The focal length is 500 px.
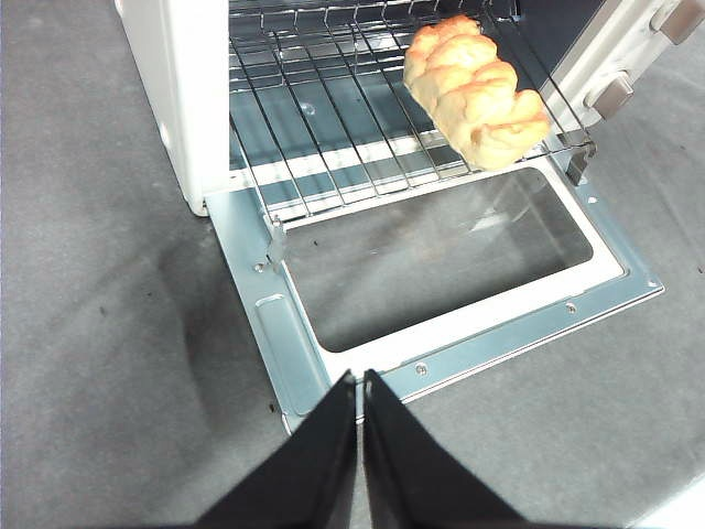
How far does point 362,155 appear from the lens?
35.4 centimetres

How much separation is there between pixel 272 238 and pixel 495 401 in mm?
187

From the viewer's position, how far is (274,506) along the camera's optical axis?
0.231ft

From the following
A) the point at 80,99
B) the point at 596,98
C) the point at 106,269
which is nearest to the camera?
the point at 106,269

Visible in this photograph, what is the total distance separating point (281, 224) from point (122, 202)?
0.136 metres

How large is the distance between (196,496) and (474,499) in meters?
0.251

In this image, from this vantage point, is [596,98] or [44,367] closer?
[44,367]

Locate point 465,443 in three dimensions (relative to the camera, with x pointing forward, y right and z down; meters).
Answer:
(0.325, 0.068, 0.116)

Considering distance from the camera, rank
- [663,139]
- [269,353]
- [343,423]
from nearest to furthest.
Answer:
[343,423], [269,353], [663,139]

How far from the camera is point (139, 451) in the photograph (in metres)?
0.278

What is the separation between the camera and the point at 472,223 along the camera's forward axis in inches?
16.13

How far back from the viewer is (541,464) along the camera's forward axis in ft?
1.083

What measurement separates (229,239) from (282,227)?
0.133 ft

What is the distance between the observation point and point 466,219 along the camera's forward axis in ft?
1.346

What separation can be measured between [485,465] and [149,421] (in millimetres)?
207

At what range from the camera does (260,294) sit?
0.294 meters

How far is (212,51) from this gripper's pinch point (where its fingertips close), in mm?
166

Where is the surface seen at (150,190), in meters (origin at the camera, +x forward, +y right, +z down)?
(0.356, -0.149, -0.053)

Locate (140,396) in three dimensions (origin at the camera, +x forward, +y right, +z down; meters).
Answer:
(0.292, -0.128, 0.076)

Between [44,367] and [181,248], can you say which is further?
[181,248]

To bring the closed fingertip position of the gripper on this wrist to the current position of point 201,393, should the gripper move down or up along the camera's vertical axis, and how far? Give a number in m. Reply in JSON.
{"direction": "down", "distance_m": 0.047}

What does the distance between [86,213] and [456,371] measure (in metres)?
0.263

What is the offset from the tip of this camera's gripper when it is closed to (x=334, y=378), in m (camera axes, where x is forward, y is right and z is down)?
(0.160, -0.016, 0.035)

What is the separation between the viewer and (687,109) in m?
0.557

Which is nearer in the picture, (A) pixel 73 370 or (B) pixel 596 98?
(A) pixel 73 370

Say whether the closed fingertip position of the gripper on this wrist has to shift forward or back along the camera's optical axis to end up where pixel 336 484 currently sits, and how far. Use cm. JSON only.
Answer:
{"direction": "back", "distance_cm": 3.3}

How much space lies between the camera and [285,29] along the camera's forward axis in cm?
41.5
